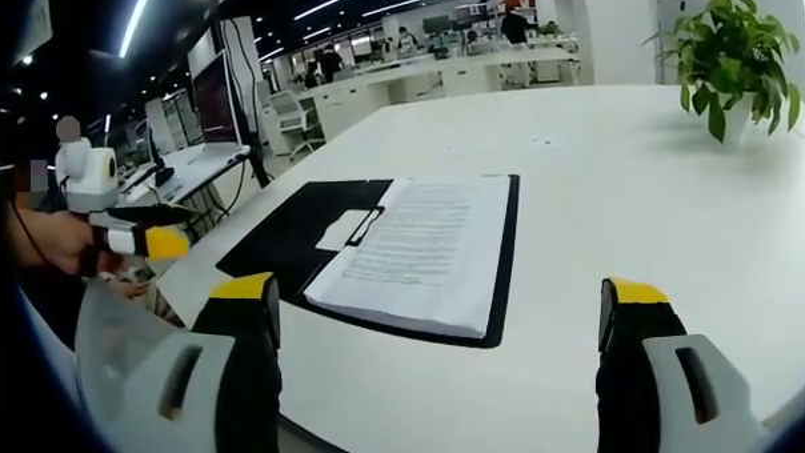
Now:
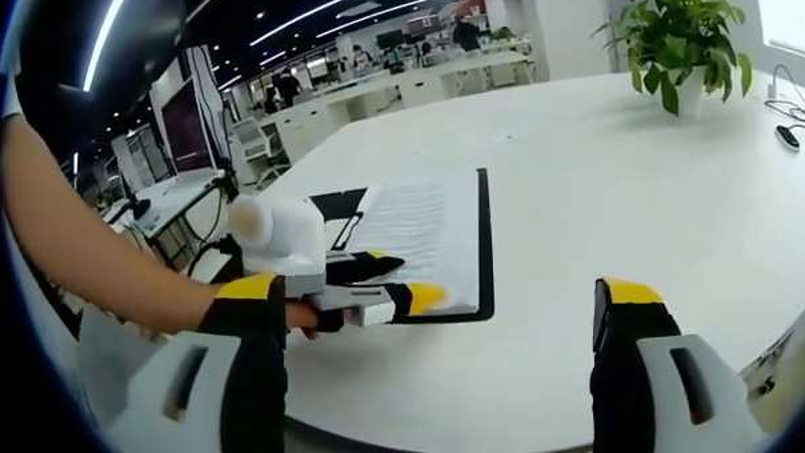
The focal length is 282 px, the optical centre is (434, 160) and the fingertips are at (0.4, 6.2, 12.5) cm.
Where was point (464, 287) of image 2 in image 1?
[474, 305]
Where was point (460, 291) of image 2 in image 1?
[469, 310]
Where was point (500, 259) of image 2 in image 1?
[518, 278]
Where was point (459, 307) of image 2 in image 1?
[465, 328]
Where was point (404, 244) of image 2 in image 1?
[420, 247]
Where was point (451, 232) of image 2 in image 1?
[471, 240]
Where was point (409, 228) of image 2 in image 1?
[429, 230]
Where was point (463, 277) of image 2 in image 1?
[475, 294]
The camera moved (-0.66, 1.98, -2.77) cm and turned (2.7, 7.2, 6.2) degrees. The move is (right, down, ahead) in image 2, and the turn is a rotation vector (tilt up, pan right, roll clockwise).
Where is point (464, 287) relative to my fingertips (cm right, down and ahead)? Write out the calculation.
In image 1: (474, 305)
Lens distortion: too large to triangulate
Estimated depth ~ 26.6 cm
Right of the camera ~ 3.1 cm
Down from the camera ~ 13.0 cm
From the fingertips = (right, down, depth) - fingertips = (3.1, 13.0, 26.6) - (0.4, 6.2, 12.5) = (2.7, 6.8, 14.1) cm
Between the fingers? no
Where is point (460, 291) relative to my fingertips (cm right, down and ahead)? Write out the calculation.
In image 1: (469, 310)
Lens distortion: too large to triangulate
Estimated depth ~ 26.1 cm
Right of the camera ~ 2.7 cm
Down from the camera ~ 13.3 cm
From the fingertips = (right, down, depth) - fingertips = (2.7, 13.3, 26.1) - (0.4, 6.2, 12.5) = (2.3, 7.1, 13.6) cm
Between the fingers? no
